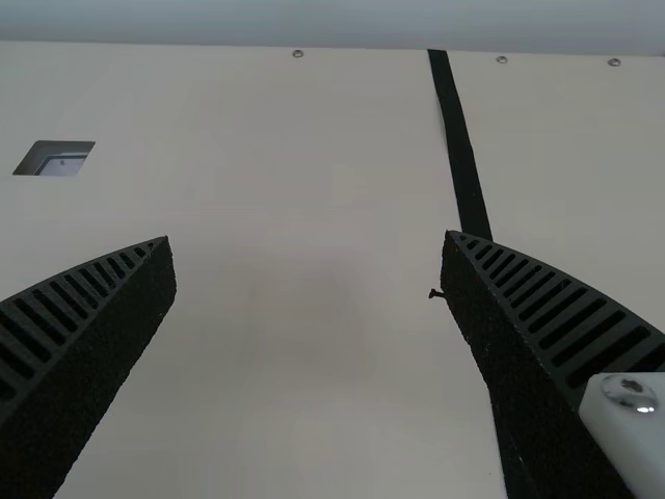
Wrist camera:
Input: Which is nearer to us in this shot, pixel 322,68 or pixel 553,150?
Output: pixel 553,150
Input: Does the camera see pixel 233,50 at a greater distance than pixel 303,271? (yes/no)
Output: yes
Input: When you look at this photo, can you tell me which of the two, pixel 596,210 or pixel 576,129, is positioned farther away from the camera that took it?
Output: pixel 576,129
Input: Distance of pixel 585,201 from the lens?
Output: 36.2 centimeters
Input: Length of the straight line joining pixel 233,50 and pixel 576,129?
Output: 41.3 centimeters
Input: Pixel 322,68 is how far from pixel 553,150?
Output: 27.3 centimeters
